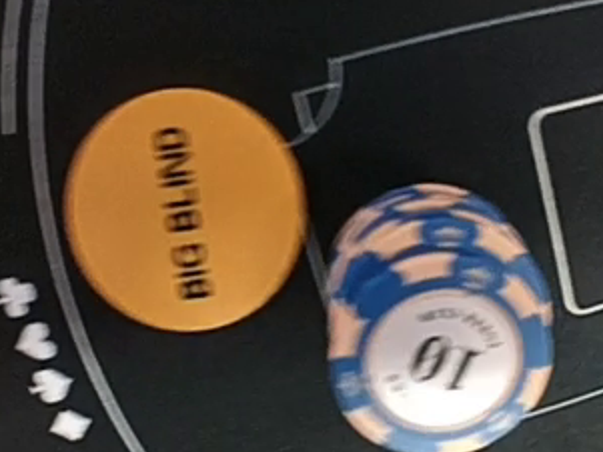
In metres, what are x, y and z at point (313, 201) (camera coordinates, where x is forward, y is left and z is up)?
(0.136, -0.002, 0.005)

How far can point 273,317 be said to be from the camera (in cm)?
14.2

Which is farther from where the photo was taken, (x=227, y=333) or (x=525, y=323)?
(x=227, y=333)

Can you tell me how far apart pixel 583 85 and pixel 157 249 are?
0.094 metres

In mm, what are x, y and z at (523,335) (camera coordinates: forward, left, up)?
(115, -39, -20)

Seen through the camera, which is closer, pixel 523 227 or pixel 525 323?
pixel 525 323

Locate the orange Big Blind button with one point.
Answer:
(187, 237)

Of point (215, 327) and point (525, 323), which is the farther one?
point (215, 327)

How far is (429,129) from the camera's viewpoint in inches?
5.20

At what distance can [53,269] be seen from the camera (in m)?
0.142

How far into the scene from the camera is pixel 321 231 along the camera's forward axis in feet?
0.451

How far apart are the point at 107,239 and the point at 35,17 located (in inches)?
1.93

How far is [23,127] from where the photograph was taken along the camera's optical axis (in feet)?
0.447

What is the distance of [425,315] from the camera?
11.5 cm

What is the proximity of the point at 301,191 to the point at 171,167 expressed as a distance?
0.087ft

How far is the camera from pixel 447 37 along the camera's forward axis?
128 millimetres

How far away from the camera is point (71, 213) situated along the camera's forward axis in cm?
13.7
